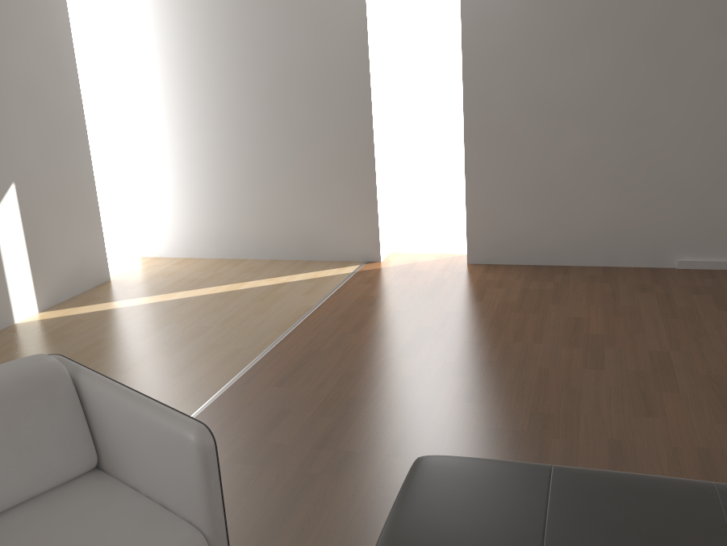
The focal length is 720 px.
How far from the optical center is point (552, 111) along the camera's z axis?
16.8 feet

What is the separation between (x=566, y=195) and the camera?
5.24 metres

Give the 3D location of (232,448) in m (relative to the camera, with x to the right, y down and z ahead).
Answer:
(-0.55, 0.74, 3.04)

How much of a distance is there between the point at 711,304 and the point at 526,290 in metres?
1.12

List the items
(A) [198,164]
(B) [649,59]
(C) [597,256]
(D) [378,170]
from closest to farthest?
(B) [649,59] → (C) [597,256] → (D) [378,170] → (A) [198,164]

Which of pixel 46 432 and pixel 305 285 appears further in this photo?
pixel 305 285

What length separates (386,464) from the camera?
284cm

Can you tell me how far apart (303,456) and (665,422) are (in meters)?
1.52

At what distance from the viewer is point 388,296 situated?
16.2 feet

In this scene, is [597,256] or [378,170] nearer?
[597,256]

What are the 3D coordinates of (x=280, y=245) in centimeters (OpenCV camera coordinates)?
(-71, -23, 606)

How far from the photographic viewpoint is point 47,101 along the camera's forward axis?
5.07m

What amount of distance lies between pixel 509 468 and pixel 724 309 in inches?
109

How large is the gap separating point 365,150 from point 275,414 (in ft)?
9.27

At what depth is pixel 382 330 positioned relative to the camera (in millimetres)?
4294

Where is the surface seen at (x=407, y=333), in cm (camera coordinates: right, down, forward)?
(26, 35, 423)

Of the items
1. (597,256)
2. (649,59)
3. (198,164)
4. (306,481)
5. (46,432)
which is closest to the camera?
(46,432)

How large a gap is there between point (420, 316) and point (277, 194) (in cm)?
201

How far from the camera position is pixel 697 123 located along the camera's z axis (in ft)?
15.9

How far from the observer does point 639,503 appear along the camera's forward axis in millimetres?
1926

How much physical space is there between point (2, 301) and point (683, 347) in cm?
420

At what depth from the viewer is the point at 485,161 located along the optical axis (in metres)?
5.35

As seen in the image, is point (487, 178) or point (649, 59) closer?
point (649, 59)
